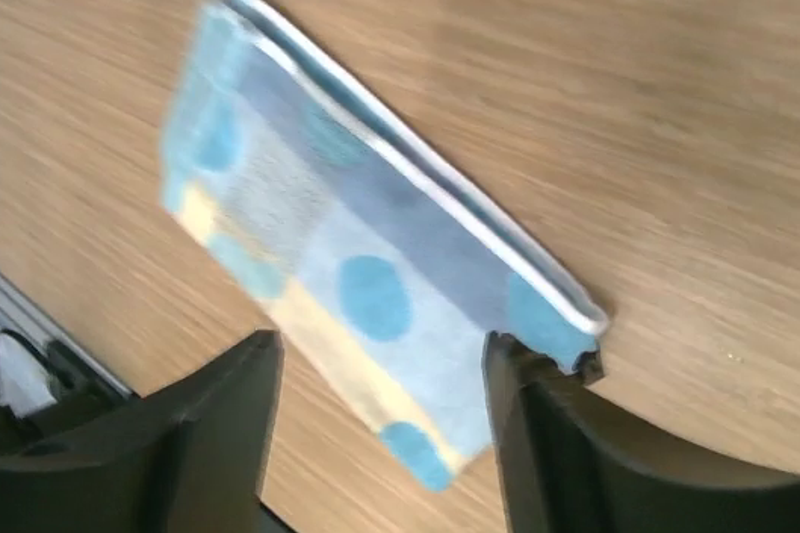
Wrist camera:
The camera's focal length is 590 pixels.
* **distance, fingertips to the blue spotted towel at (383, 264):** 14.0 cm
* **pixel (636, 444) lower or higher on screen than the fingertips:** lower
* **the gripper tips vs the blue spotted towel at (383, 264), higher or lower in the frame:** lower
